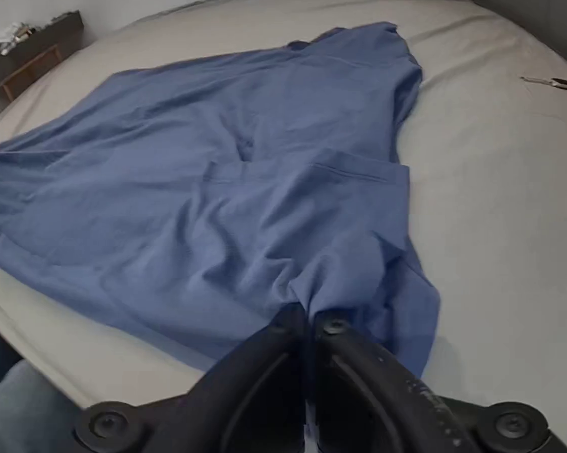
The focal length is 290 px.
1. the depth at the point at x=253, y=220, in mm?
202 millimeters.
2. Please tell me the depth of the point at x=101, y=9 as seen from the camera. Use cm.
120.9 centimeters.
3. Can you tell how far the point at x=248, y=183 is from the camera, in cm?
23.0 centimeters.
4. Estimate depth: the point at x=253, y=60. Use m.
0.417 meters.
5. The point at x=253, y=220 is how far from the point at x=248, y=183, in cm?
4.2 centimeters.
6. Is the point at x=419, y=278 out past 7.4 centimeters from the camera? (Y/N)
Y.
